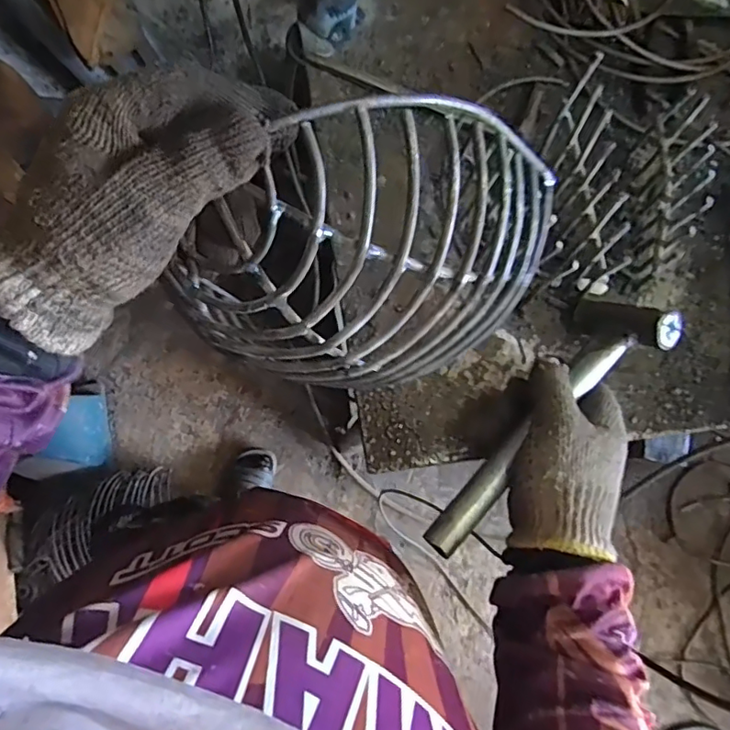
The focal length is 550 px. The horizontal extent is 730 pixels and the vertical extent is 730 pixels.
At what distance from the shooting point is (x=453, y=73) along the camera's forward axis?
0.524m

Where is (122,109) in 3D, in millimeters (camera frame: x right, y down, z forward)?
(-97, -102, 206)

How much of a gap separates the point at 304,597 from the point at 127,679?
12.1 centimetres

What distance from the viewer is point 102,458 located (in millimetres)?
1207

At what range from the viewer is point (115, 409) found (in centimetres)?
129.1

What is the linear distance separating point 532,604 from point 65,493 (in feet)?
3.707

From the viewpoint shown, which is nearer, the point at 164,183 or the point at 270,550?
the point at 164,183

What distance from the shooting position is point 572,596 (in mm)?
345

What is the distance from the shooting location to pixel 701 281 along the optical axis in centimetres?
51.0

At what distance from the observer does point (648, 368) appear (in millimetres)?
483

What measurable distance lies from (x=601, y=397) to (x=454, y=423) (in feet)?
0.355

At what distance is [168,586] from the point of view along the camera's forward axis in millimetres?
276

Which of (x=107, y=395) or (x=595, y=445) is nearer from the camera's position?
(x=595, y=445)

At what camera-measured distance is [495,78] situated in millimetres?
525

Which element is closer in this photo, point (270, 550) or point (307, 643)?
point (307, 643)

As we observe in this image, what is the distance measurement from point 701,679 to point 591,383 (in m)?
1.236

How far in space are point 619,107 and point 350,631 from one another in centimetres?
52.4

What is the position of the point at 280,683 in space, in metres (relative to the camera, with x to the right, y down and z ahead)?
(-0.038, 0.138, 0.239)

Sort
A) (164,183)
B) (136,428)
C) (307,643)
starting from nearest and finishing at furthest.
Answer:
(164,183) → (307,643) → (136,428)

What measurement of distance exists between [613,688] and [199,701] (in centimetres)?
25.5

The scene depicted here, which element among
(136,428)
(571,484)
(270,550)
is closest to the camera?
(270,550)

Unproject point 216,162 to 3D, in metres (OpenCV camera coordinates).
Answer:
(-0.061, -0.083, 0.216)

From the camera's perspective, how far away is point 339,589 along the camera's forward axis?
30.6cm
